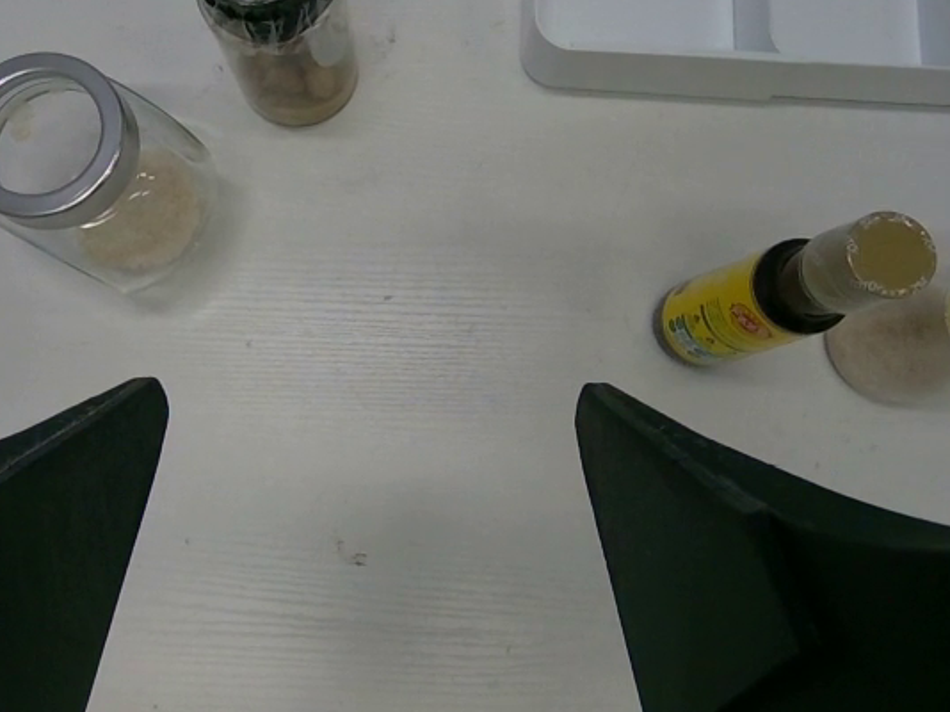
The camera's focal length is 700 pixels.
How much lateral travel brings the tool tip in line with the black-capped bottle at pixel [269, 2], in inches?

left: 1.8 in

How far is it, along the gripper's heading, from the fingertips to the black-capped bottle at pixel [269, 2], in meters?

approx. 0.182 m

